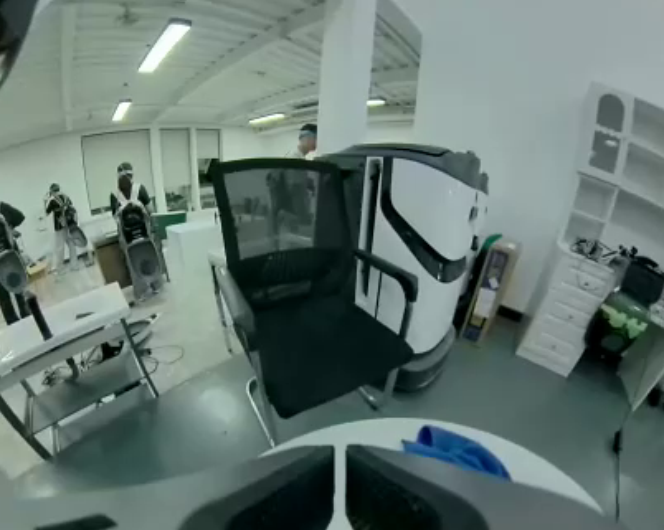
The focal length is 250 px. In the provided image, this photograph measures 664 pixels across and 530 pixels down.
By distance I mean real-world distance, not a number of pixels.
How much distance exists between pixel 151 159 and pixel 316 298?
610.8 cm

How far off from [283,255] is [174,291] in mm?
2392

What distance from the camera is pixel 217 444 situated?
2.615 feet

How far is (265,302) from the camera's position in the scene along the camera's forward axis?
89.6 centimetres

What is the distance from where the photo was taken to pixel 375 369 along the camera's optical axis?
2.175 feet

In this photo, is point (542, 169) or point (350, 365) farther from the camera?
point (542, 169)

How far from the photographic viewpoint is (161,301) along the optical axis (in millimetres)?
2365

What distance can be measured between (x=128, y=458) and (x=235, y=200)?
1.129 meters

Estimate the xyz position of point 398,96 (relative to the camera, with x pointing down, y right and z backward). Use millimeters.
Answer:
(-2780, 1032, -3763)

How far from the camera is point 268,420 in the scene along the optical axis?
2.036 ft

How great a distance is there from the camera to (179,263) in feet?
10.831

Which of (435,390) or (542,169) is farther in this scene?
(542,169)

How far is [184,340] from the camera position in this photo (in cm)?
174.7

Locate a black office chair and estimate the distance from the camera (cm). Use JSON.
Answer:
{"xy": [316, 317], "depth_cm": 87.6}

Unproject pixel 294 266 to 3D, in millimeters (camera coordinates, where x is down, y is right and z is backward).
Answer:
(4, -131, -885)

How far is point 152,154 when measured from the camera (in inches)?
190.84

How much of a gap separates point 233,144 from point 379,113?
339.0 cm

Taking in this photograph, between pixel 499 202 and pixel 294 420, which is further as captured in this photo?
pixel 499 202
